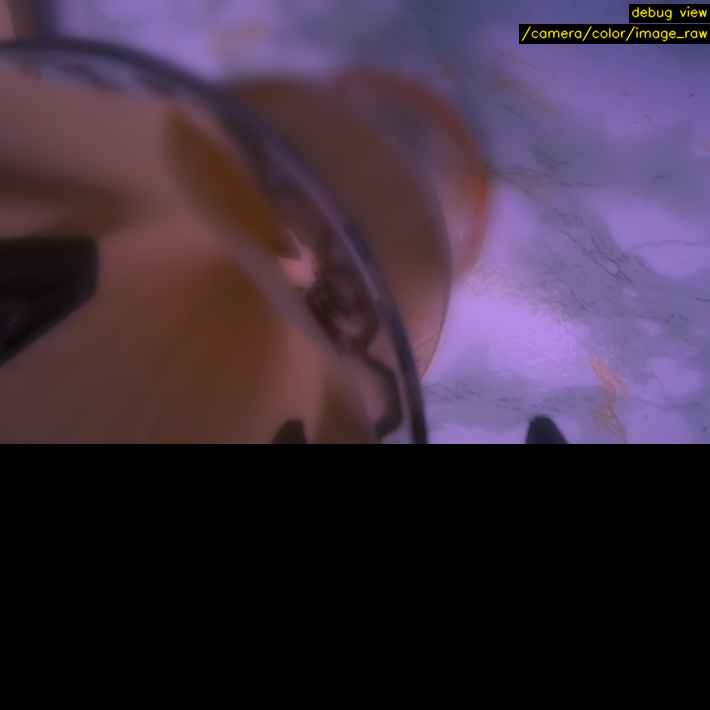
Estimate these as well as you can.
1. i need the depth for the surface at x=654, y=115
0.189 m
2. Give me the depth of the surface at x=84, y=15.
0.266 m
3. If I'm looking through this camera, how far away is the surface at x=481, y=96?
0.210 m
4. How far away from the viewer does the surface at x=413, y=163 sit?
0.131 m
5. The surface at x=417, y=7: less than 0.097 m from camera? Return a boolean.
false
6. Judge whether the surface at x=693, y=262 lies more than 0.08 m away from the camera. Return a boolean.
true
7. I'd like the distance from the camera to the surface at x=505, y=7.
0.196 m
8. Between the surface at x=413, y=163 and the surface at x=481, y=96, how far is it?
0.095 m
